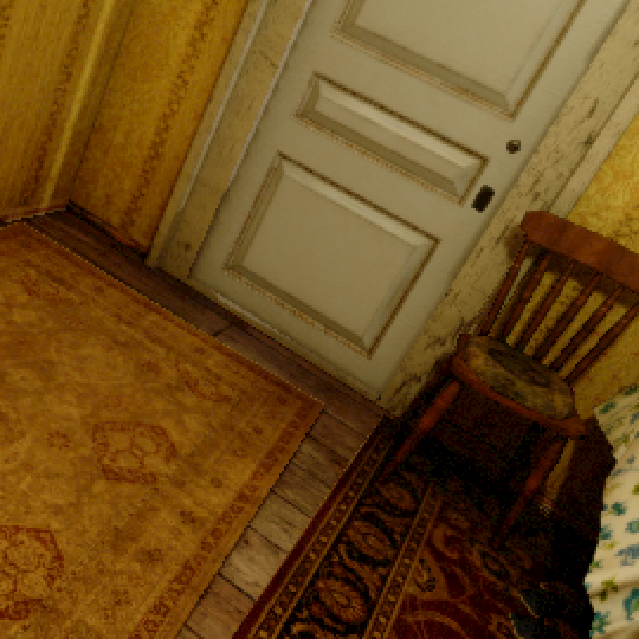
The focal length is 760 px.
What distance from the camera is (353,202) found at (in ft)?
11.2

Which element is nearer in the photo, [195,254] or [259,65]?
[259,65]

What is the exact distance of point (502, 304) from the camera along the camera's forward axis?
10.1 feet

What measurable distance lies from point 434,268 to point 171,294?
119cm

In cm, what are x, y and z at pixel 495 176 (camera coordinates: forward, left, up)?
(319, -67, 57)

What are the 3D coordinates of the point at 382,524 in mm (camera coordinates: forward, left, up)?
(2753, -200, -727)

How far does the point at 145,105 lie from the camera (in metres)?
3.51

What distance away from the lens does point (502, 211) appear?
3.17m

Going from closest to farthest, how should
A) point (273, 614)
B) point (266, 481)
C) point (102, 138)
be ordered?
point (273, 614)
point (266, 481)
point (102, 138)

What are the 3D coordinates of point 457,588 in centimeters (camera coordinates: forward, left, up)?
(265, -44, -90)

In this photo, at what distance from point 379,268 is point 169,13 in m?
1.49

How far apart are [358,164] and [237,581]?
6.16 ft

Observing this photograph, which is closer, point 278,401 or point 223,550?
point 223,550

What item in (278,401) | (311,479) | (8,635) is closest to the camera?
(8,635)

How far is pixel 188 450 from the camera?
2.55m

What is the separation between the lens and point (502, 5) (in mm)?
3028

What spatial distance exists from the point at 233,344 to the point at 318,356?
45 centimetres

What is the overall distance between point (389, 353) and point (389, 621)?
4.60ft

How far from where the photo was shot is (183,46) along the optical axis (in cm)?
338

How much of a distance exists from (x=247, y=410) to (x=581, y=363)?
1269mm

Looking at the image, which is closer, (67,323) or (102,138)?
(67,323)

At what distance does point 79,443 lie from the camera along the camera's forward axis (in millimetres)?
2308

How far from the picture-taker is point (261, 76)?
331 cm
